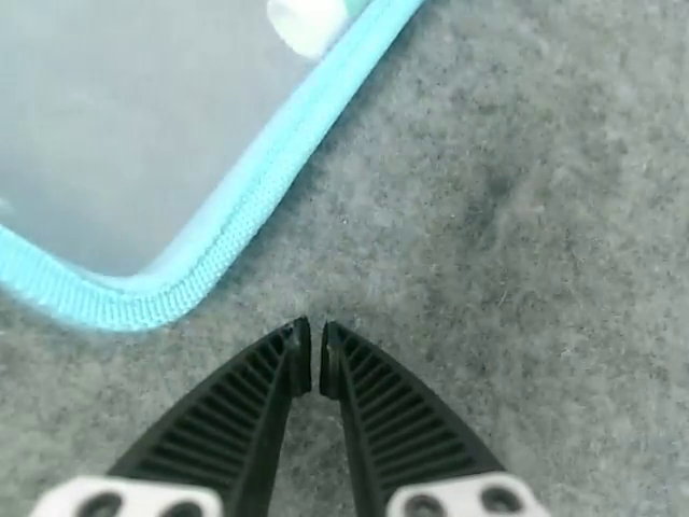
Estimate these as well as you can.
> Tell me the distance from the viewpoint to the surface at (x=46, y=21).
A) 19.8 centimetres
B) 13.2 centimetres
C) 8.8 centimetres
B)
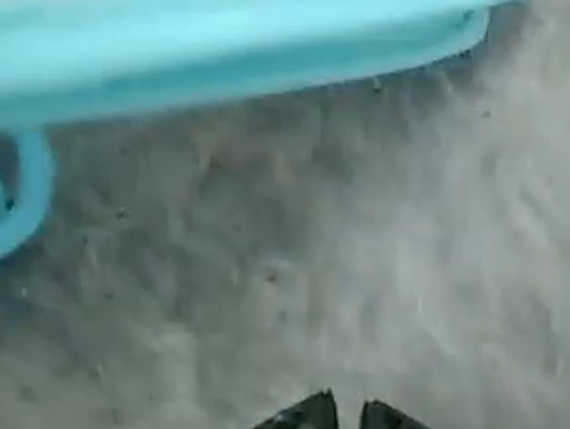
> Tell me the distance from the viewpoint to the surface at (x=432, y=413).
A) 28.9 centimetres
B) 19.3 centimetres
B)
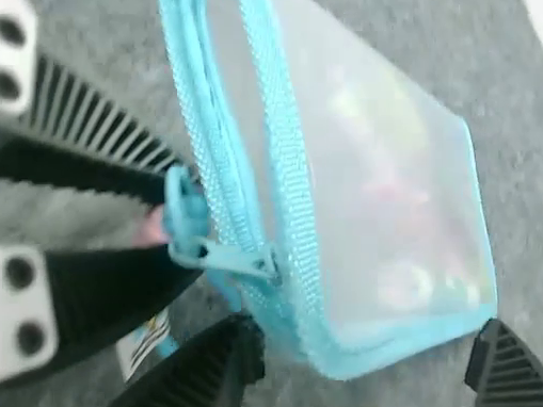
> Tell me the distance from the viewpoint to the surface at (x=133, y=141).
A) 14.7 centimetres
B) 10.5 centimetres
A)
